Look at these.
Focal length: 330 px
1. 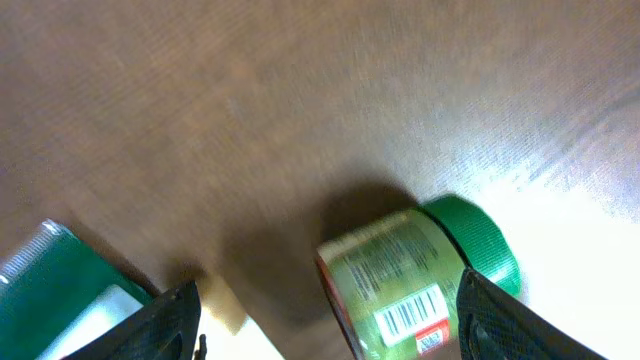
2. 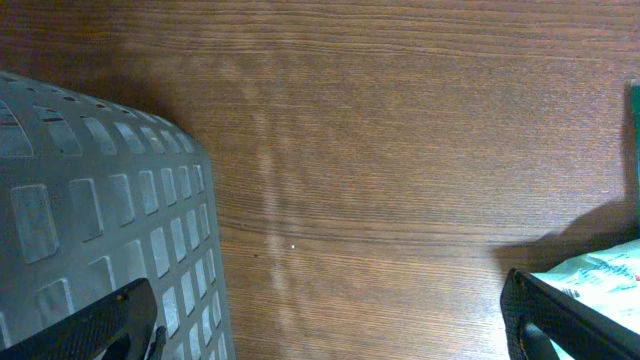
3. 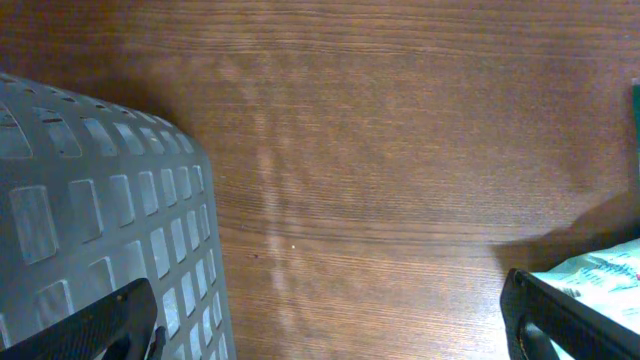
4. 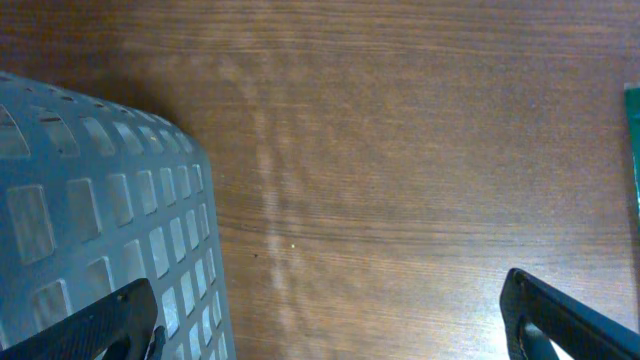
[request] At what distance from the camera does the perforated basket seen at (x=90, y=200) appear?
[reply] Roughly 142mm from the viewpoint.
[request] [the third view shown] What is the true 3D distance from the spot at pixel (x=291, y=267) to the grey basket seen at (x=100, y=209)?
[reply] About 190mm, straight-line.
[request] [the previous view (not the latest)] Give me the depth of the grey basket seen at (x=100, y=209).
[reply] Roughly 144mm.
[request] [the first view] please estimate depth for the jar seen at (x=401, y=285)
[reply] 141mm, roughly.
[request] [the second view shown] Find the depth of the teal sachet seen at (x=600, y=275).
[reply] Approximately 243mm.
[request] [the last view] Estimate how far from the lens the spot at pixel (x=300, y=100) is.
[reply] That's 283mm.
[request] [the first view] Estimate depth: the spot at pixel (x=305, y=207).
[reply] It's about 197mm away.
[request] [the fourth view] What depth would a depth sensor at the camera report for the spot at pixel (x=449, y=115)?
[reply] The camera is 268mm from the spot at pixel (x=449, y=115).
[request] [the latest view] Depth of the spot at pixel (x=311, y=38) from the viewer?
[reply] The depth is 275mm.
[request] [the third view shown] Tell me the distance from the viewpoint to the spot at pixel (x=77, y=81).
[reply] About 311mm from the camera.
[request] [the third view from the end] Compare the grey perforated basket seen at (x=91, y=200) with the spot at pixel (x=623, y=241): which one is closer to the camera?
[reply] Pretty sure it's the grey perforated basket seen at (x=91, y=200).
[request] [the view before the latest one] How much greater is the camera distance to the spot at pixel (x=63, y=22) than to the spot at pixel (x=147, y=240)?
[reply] Estimated 129mm.
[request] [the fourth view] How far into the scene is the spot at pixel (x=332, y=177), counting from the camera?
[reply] Close to 288mm.
